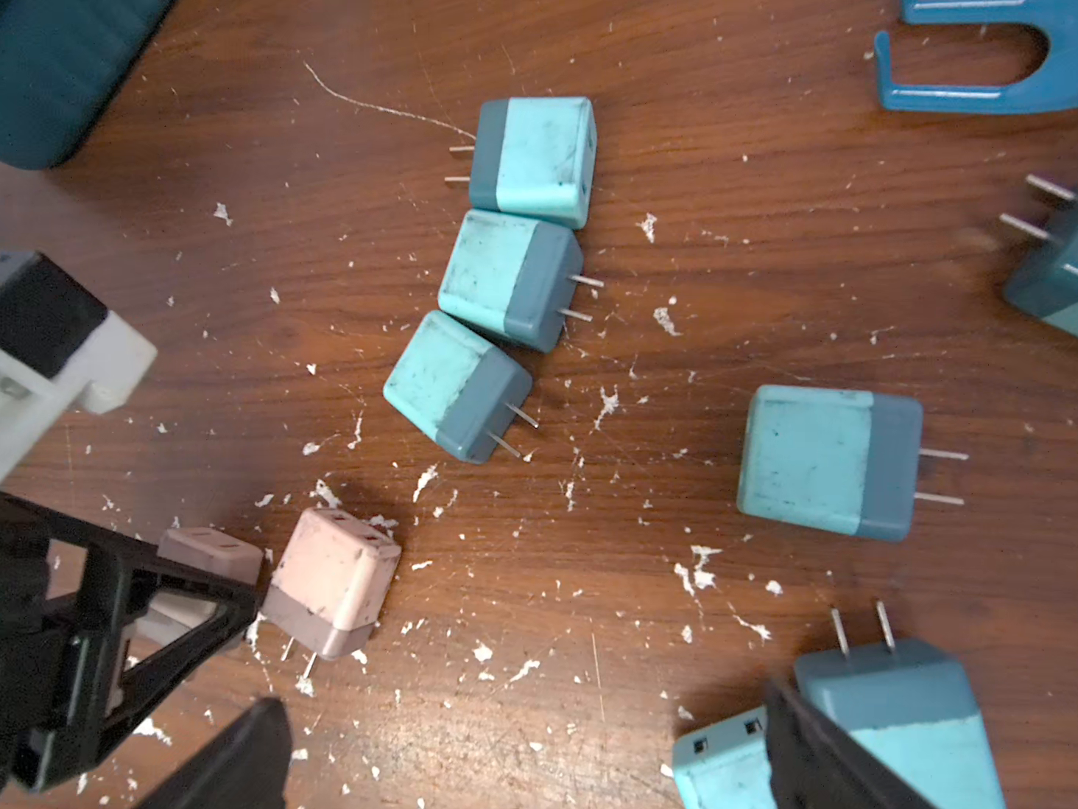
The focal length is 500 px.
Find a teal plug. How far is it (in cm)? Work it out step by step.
Location: (456, 384)
Endpoints: (403, 354), (509, 424)
Apparent size = sqrt((509 - 403)**2 + (424 - 354)**2) = 127 px
Physical size ~ 5.0 cm
Distance = focal length * physical size / apparent size = 500 * 5.0 / 127 = 19.7 cm
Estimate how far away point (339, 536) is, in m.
0.201
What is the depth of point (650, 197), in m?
0.206
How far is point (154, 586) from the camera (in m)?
0.176
